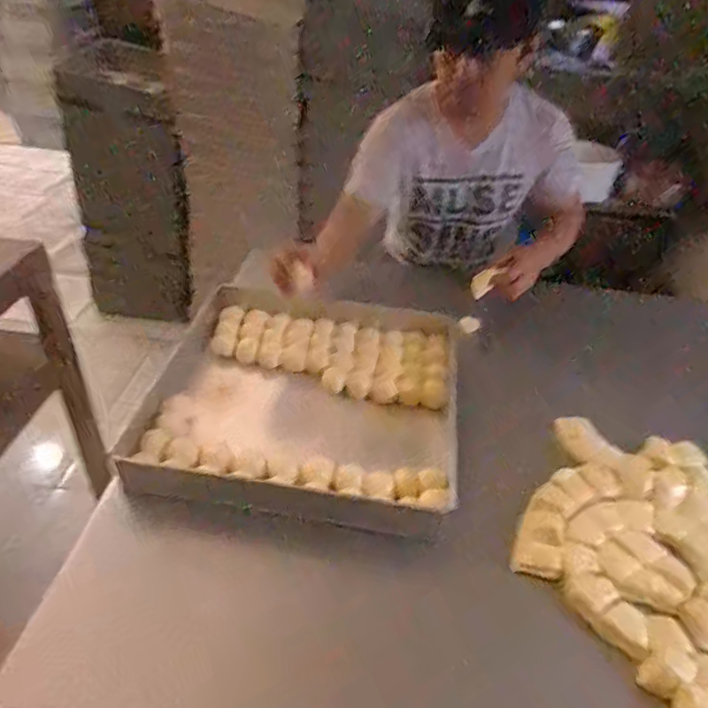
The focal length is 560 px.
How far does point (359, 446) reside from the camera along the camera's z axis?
85.5 centimetres

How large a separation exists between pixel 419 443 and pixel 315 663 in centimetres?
35.4

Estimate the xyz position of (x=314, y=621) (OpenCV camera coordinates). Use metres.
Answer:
(-0.042, 0.282, 0.594)

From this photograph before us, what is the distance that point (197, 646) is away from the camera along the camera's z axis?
0.565 m

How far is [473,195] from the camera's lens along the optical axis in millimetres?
1137

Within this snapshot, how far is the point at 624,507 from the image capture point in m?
0.721

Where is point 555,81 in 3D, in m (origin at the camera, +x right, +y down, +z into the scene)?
(0.368, -0.498, 1.030)

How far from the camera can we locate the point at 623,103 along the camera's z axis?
106.8 cm

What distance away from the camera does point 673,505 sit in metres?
0.728

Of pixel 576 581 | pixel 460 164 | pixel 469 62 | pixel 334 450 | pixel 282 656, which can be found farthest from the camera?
pixel 460 164

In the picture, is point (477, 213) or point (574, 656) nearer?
point (574, 656)

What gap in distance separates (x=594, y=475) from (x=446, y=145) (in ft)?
2.176

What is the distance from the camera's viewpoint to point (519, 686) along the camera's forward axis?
0.552 m

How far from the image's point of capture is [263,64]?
2.276 ft

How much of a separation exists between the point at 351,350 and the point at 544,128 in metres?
0.587

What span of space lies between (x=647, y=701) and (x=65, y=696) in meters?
0.542

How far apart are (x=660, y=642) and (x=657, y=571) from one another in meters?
0.092

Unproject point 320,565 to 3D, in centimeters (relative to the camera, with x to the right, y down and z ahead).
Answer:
(-3.7, 23.6, 62.8)

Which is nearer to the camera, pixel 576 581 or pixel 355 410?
pixel 576 581

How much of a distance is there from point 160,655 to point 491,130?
0.983 metres

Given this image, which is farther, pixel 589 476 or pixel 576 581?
pixel 589 476

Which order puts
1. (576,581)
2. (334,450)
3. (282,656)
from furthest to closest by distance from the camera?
(334,450)
(576,581)
(282,656)

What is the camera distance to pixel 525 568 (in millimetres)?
647
